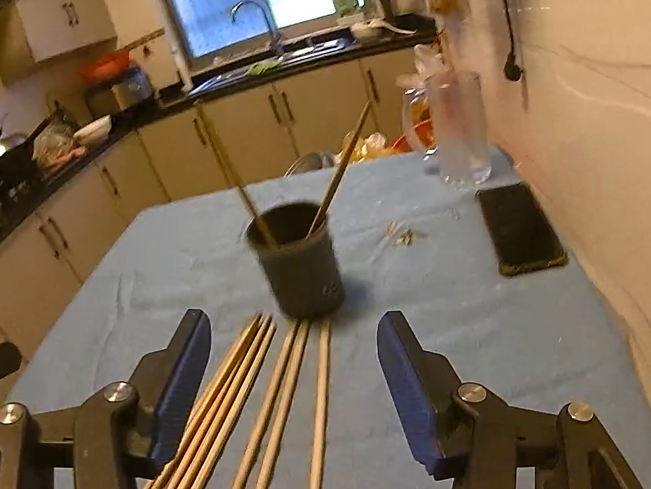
(1) If this photo were printed as a transparency, would the black phone appear on the right or left when viewed face-up?
Solution: right
(2) If I exchange the positions of the black phone and the dark cup, which way does the black phone travel in this photo, left or right?
Solution: left
